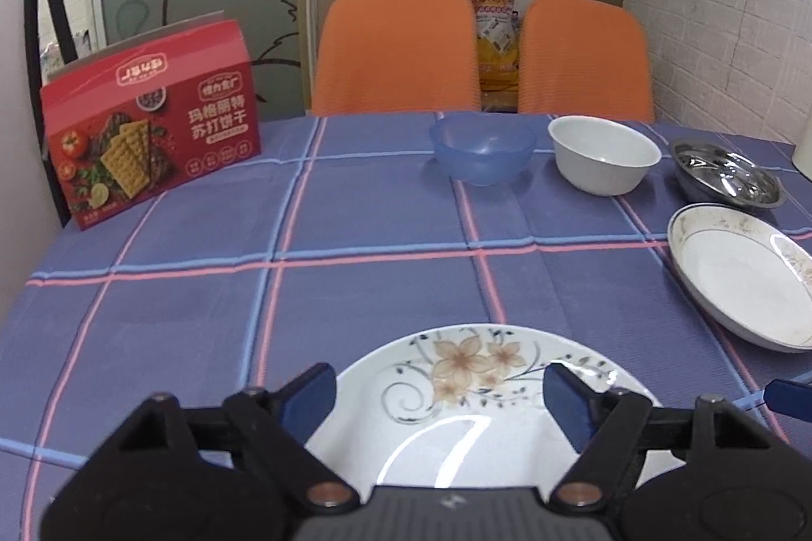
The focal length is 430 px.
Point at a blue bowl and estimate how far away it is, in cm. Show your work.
Location: (489, 161)
Edge pixels: (434, 149), (534, 149)
Apparent span = 534 − 434 = 100 px
Actual span ≈ 8.9 cm
Distance from the camera = focal length × actual span / apparent span = 430 × 8.9 / 100 = 38.3 cm
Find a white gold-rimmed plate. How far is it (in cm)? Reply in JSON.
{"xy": [756, 282], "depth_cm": 30.1}
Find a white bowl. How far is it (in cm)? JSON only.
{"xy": [616, 166], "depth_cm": 34.7}
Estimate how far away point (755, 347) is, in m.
0.253
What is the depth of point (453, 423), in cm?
20.0
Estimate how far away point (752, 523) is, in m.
0.044
